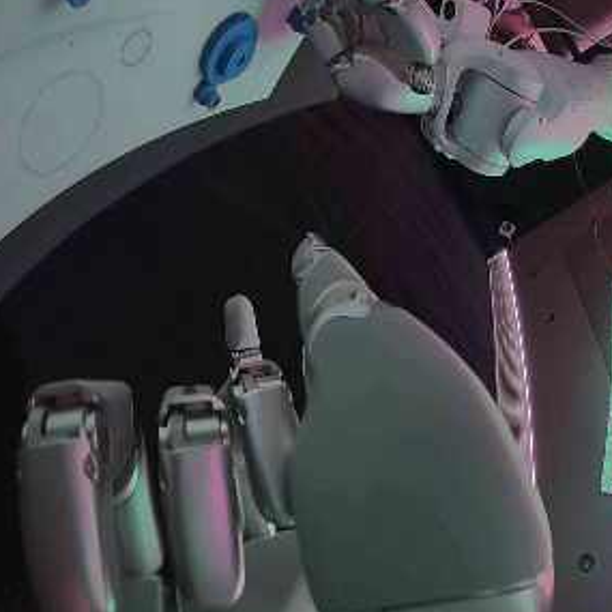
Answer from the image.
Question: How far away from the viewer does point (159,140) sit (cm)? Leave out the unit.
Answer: 27.6

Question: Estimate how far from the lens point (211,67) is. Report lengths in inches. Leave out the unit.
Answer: 8.8

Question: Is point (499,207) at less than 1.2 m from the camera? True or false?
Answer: False

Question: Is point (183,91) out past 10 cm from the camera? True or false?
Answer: True

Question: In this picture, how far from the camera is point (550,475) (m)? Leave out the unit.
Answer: 0.966

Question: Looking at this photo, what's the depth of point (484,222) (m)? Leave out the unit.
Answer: 2.529

